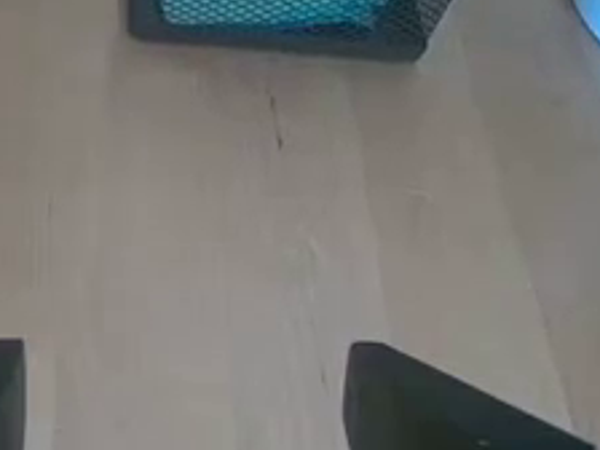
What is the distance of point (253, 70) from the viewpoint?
0.983 ft

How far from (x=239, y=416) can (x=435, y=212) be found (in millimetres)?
98

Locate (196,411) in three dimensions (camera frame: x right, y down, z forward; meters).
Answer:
(-0.027, 0.048, 0.222)

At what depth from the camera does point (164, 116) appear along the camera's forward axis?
0.277m

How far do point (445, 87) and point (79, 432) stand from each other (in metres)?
0.181

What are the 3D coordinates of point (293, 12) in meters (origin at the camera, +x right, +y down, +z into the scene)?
(-0.004, -0.071, 0.299)

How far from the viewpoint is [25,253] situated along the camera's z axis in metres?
0.233

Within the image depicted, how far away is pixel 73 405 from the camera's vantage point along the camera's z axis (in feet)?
0.694

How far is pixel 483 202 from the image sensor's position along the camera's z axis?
29.4 centimetres

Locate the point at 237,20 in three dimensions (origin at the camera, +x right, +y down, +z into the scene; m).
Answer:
(-0.022, -0.068, 0.296)

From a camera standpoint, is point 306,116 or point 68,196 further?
point 306,116

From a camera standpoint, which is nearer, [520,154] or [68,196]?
[68,196]

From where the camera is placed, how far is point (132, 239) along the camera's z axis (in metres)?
0.246

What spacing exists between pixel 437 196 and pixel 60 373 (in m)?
0.135

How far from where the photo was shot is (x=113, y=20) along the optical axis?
295 millimetres

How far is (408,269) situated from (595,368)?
0.058m

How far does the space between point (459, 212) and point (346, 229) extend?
3.9cm

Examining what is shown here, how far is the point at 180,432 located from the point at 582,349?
0.401ft

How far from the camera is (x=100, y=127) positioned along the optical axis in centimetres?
26.6

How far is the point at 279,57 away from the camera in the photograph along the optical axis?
30.8 centimetres
